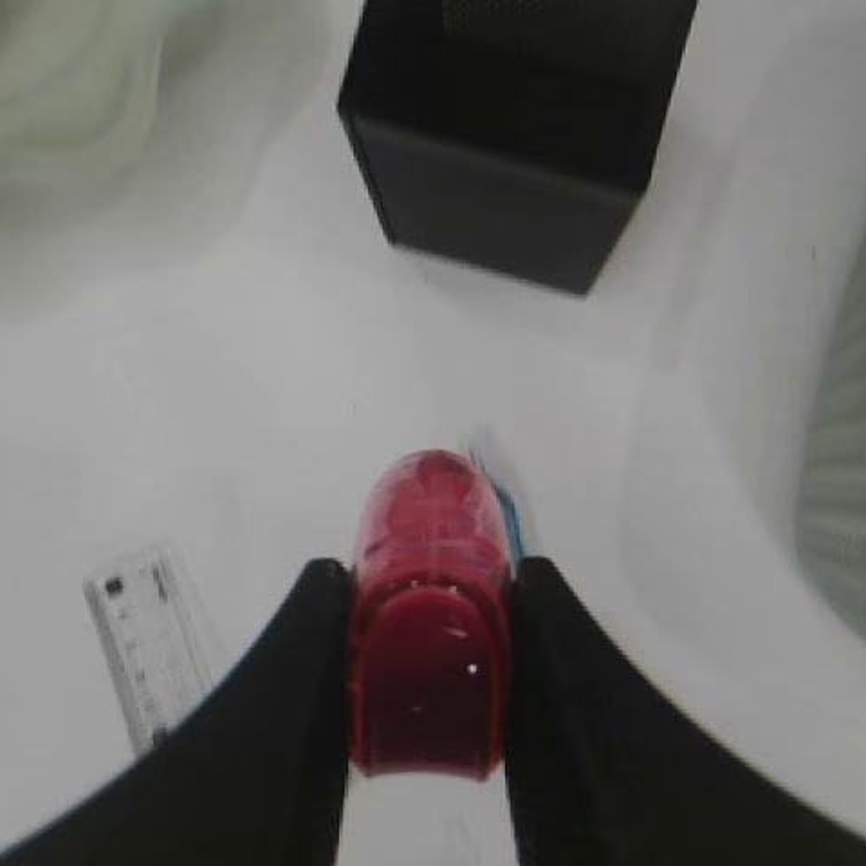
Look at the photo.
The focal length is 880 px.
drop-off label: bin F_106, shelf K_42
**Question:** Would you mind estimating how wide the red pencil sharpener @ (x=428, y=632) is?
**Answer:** 0.7in

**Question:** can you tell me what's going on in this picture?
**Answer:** a dark gripper is holding a shiny red, partly see-through object above a white surface, with a ruler, an open black container and some pale greenish items around it.

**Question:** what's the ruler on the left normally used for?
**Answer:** it's normally used for measuring lengths and drawing straight lines.

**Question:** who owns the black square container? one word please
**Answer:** unknown

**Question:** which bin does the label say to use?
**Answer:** the label says bin F_106.

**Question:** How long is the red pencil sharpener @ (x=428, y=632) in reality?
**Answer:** 1.7in

